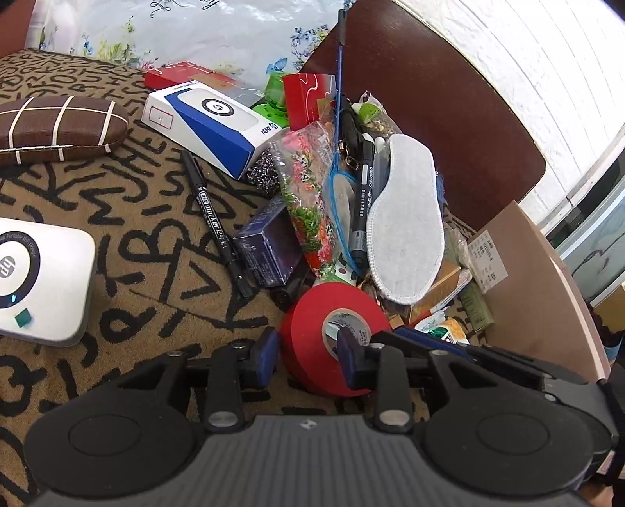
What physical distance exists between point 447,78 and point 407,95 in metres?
0.074

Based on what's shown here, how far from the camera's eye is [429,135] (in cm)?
41.3

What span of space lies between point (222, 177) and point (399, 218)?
0.513 ft

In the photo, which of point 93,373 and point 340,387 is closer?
point 93,373

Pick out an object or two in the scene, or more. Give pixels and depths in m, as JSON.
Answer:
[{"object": "black marker", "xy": [215, 222], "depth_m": 0.185}, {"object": "red tape roll", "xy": [309, 332], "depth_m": 0.152}, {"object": "white insole", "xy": [406, 218], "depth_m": 0.243}, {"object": "dark brown board", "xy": [430, 90], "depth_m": 0.354}]

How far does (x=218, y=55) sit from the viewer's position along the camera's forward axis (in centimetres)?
31.4

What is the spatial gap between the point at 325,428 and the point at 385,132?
1.196 feet

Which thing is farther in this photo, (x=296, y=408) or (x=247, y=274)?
(x=247, y=274)

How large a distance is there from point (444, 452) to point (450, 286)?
0.743 ft

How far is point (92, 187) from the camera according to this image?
0.154 meters

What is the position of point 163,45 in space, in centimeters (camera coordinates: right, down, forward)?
(-20.9, -31.7, 29.0)

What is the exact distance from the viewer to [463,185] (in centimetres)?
47.9

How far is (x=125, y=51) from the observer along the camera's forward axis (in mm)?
284

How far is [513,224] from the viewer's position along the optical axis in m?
0.305

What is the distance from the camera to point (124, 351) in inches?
4.51

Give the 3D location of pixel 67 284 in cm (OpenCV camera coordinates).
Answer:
(-11.1, 0.9, 10.0)

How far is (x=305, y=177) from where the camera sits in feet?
0.572

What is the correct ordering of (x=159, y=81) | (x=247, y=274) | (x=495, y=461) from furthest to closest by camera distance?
(x=159, y=81) → (x=247, y=274) → (x=495, y=461)
